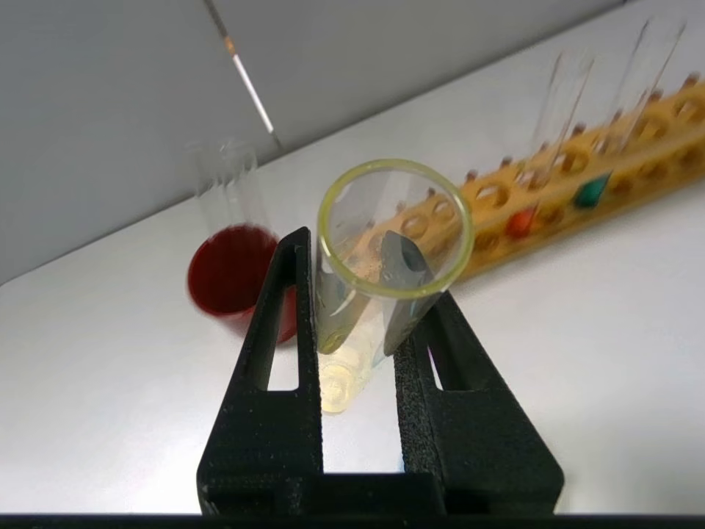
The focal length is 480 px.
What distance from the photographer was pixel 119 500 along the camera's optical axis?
389 mm

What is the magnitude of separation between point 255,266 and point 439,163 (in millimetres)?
209

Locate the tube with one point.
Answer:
(338, 378)

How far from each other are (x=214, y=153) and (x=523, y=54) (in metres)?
0.345

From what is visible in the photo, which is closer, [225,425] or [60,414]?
[225,425]

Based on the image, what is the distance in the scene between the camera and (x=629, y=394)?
35.9 centimetres

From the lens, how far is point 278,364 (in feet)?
1.355

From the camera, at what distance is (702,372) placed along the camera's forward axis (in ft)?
1.172

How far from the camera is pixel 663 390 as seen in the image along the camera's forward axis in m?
0.356

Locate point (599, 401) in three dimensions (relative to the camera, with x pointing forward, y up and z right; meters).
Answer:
(0.361, -0.099, 0.178)

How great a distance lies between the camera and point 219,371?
42.4cm

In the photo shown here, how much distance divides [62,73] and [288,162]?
0.755 ft

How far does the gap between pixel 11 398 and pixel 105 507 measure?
168 millimetres

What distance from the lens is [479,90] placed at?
50.8 centimetres

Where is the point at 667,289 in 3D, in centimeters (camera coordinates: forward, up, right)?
(38.7, -1.9, 24.1)

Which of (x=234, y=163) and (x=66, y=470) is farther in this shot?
(x=234, y=163)

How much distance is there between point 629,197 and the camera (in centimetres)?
41.1

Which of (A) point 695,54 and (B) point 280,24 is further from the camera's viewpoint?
(A) point 695,54
